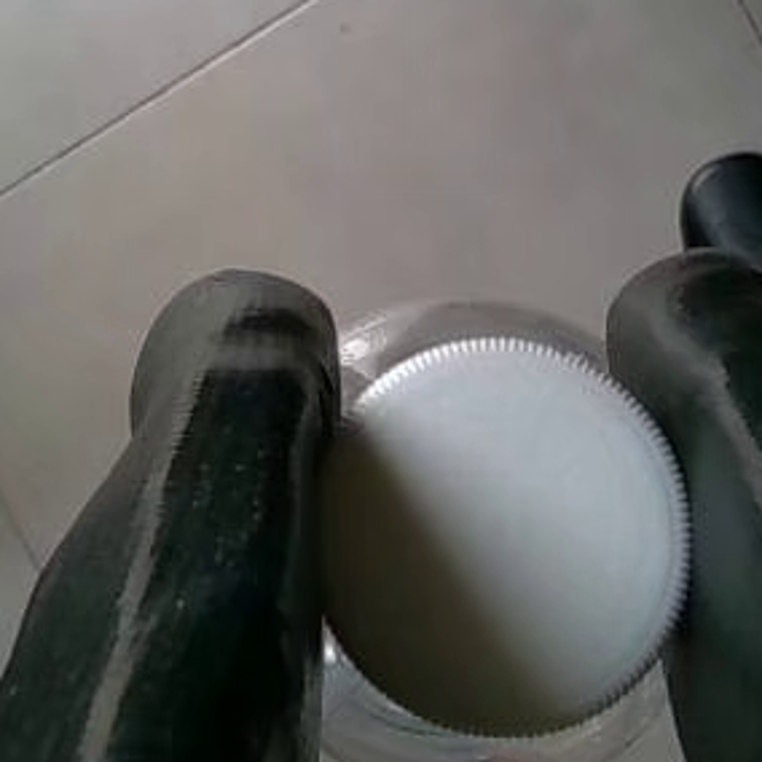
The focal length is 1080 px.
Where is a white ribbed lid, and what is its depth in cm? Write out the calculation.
Location: (503, 500)
Endpoints: (504, 339), (504, 733)
Span in the image = 733 − 339 = 394 px
Actual span ≈ 2.7 cm
Depth = focal length × actual span / span in the image = 1080 × 2.7 / 394 = 7.4 cm
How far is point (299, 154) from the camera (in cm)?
66.2
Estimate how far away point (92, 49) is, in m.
0.685
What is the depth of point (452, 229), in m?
0.645
